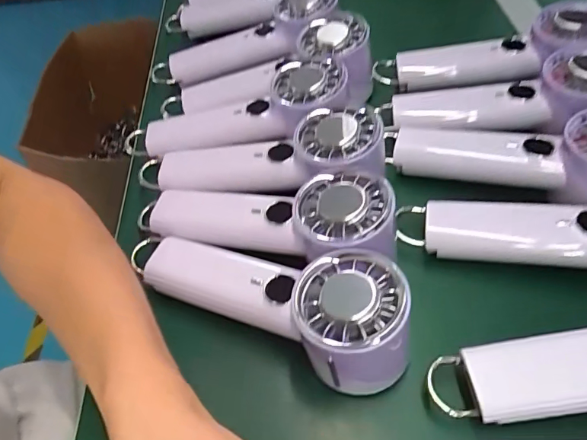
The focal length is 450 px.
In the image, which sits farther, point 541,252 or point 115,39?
point 115,39

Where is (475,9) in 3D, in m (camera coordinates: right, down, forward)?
(0.216, -0.251, 0.551)

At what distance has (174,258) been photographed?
1.015ft

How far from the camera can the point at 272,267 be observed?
0.292 metres

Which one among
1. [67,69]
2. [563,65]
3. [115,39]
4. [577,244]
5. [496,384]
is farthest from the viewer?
[67,69]

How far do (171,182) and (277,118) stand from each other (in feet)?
0.325

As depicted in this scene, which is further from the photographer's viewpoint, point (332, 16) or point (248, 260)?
point (332, 16)

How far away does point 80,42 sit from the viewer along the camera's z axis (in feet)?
3.735

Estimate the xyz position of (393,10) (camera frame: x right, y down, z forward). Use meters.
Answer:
(0.128, -0.267, 0.585)

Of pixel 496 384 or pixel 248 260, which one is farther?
pixel 248 260

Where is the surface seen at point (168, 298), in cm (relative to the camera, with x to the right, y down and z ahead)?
(-8.5, 5.3, 30.6)

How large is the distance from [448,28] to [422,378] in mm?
473

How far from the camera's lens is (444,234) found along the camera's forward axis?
1.021 feet

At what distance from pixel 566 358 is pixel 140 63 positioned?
1.052 m

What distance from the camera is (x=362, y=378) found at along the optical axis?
0.253m

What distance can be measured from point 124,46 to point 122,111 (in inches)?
7.18

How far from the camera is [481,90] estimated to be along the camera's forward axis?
389 mm

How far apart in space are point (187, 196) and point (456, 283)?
0.687 ft

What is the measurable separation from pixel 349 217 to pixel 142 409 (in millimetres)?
156

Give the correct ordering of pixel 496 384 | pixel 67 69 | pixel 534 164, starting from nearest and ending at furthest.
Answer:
pixel 496 384 → pixel 534 164 → pixel 67 69

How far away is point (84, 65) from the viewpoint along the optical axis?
3.810ft

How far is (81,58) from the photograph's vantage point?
1.157 metres

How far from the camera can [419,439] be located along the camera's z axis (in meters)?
0.270
